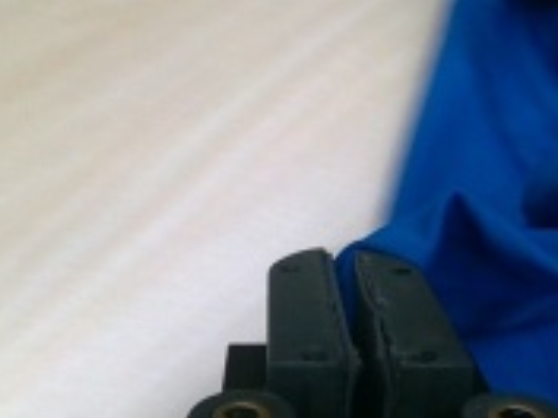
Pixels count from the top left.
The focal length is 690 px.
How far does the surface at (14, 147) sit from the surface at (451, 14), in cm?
Straight-line distance, the surface at (451, 14) to the surface at (14, 147): 15.3 cm.
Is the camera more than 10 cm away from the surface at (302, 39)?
Yes.
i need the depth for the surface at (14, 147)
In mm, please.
The surface at (14, 147) sits 225 mm from the camera.
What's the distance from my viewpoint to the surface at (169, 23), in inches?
Seen from the camera, the surface at (169, 23) lies at a depth of 9.9 in.
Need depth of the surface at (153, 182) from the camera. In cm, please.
In this image, the depth of the surface at (153, 182) is roughly 21.5 cm.
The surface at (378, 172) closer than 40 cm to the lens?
Yes.
